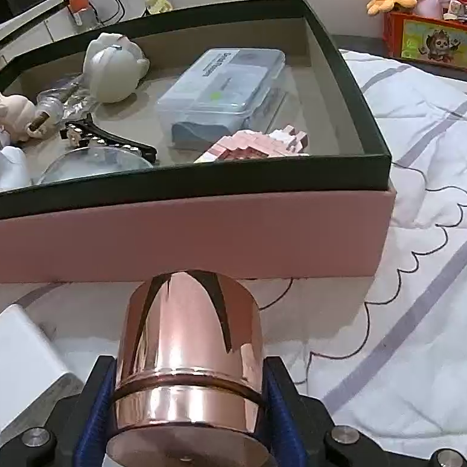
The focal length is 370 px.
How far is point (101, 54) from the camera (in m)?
0.246
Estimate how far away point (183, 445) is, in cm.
8.9
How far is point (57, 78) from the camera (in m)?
0.311
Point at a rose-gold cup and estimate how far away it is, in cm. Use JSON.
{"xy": [186, 406], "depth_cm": 8.6}
